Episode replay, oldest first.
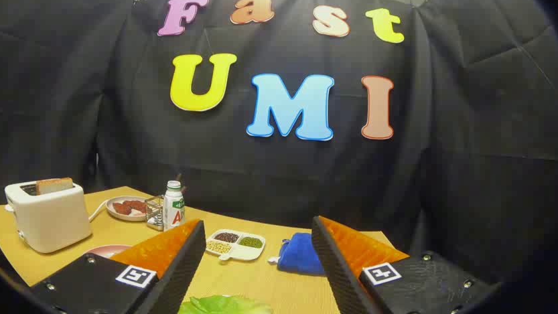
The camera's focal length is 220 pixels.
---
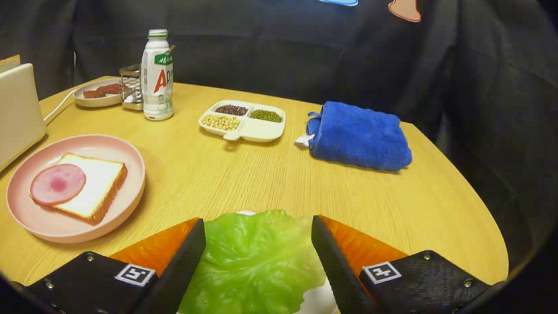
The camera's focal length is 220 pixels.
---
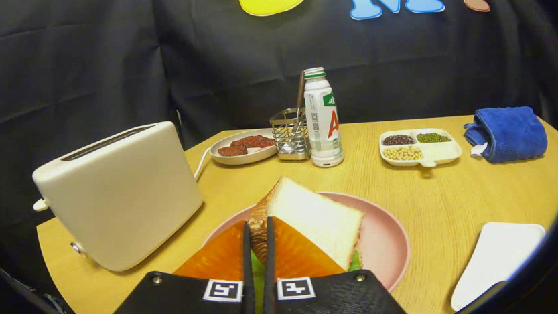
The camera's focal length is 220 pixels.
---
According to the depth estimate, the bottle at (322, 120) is 0.366 meters from the camera.
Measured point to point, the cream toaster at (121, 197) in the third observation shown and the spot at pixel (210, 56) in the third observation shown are 0.729 meters apart.
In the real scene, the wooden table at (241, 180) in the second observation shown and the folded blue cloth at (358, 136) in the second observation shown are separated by 0.202 meters, point to point.
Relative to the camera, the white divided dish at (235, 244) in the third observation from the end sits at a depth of 0.559 meters.
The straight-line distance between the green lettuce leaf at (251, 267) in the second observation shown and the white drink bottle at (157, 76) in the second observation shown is 0.397 meters.
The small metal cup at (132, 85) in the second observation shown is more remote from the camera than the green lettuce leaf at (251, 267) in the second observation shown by 0.248 meters.
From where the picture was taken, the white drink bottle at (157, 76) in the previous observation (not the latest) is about 0.337 meters away.
